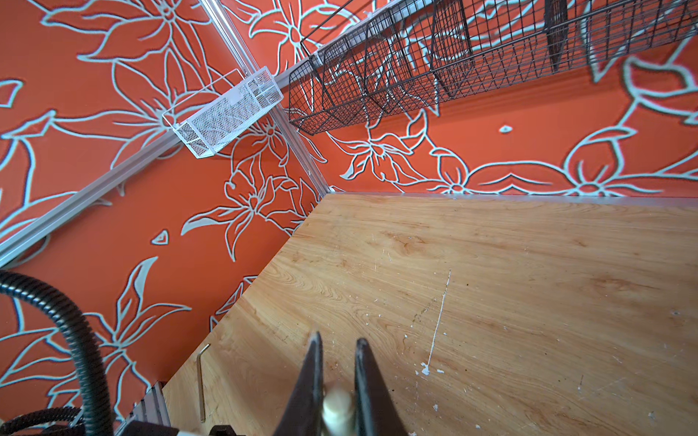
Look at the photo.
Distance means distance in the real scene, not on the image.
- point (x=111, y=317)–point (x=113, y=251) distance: 146 mm
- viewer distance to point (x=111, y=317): 568 mm
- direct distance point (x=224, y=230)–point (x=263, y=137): 307 mm
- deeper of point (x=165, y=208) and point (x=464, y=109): Point (x=165, y=208)
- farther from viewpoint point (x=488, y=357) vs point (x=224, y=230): Point (x=224, y=230)
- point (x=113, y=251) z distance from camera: 561 mm
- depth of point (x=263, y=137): 802 mm
